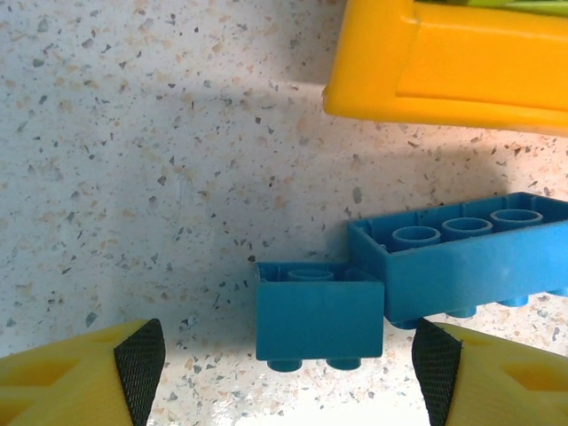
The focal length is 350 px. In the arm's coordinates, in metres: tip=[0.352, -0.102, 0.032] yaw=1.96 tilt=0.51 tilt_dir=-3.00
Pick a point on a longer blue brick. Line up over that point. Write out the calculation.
Longer blue brick: pixel (461, 262)
Where the gripper would land: (288, 339)
Gap right in the image ≈ 0.042 m
Gap up in the image ≈ 0.022 m
Image right, in the arm's axes = (cos(yaw), sin(yaw)) = (cos(1.96), sin(1.96)) = (-0.379, 0.925)
Image up, in the arm's axes = (-sin(yaw), cos(yaw)) = (-0.925, -0.379)
Move = gap right * image right + gap up * image up = 0.042 * (-0.379, 0.925) + 0.022 * (-0.925, -0.379) = (-0.036, 0.031) m
Target = tip + move = (0.352, -0.102) + (-0.036, 0.031) = (0.316, -0.071) m
Length of the move = sqrt((-0.036)^2 + 0.031^2) = 0.048 m
Lined up to begin with (within 0.02 m)? 0.048 >= 0.02, so no
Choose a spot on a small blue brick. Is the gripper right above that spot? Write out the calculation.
Small blue brick: pixel (319, 321)
Where the gripper would land: (288, 339)
Gap right in the image ≈ 0.006 m
Gap up in the image ≈ 0.007 m
Image right, in the arm's axes = (cos(yaw), sin(yaw)) = (cos(1.96), sin(1.96)) = (-0.379, 0.925)
Image up, in the arm's axes = (-sin(yaw), cos(yaw)) = (-0.925, -0.379)
Move = gap right * image right + gap up * image up = 0.006 * (-0.379, 0.925) + 0.007 * (-0.925, -0.379) = (-0.009, 0.003) m
Target = tip + move = (0.352, -0.102) + (-0.009, 0.003) = (0.343, -0.099) m
Length of the move = sqrt((-0.009)^2 + 0.003^2) = 0.009 m
Lined up (within 0.02 m)? 0.009 < 0.02, so yes
